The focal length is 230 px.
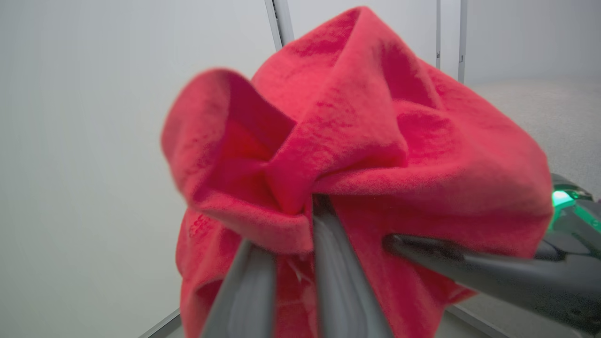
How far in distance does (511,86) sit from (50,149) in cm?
136.5

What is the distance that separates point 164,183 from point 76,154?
18.1 centimetres

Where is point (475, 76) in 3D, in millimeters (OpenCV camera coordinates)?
(968, -472, 1235)

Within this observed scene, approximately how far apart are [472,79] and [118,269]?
5.662 ft

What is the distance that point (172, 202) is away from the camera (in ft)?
1.928

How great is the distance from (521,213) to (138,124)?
62.5 centimetres

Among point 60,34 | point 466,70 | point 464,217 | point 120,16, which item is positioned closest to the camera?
point 464,217

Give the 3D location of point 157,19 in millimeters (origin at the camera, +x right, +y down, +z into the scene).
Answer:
(-313, -311, 485)

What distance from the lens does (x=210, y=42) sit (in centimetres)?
56.5

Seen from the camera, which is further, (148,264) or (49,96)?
(148,264)

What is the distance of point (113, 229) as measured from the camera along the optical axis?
517 mm

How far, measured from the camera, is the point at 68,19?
397 millimetres

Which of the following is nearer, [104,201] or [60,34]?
[60,34]

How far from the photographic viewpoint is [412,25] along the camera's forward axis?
1068mm

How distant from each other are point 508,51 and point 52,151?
173.9 centimetres

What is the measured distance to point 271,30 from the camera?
2.162 feet

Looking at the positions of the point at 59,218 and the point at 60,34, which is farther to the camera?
the point at 59,218

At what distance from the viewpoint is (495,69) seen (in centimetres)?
113.5

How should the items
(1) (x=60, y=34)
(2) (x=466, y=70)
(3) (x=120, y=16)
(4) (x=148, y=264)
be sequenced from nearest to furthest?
(1) (x=60, y=34) → (3) (x=120, y=16) → (4) (x=148, y=264) → (2) (x=466, y=70)

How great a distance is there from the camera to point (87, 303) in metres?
0.507

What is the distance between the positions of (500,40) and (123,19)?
5.034 feet

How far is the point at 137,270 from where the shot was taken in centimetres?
56.7

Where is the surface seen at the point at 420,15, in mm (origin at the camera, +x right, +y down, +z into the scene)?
(585, -718, 1093)
